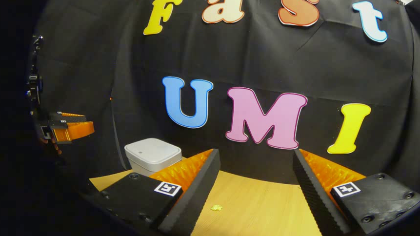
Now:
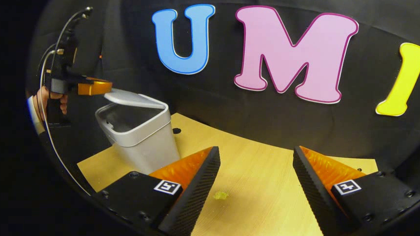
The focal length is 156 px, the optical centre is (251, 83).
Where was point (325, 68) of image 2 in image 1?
[285, 128]
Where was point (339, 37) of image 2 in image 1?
[294, 108]
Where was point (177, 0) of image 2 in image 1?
[184, 72]
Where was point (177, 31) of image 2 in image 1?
[183, 96]
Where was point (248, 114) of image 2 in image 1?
[234, 157]
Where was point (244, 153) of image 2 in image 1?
[232, 183]
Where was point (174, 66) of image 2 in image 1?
[180, 121]
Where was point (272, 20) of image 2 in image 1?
[251, 98]
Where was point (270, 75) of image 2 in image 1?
[250, 132]
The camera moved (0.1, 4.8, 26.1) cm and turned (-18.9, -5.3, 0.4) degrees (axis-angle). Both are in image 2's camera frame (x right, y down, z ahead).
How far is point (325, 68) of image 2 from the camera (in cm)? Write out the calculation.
Same point in image 1: (285, 128)
Lens distortion: too large to triangulate
Depth by eye: about 42.1 cm
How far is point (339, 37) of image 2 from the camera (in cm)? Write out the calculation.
Same point in image 1: (294, 108)
Lens distortion: too large to triangulate
Depth by eye: about 36.7 cm
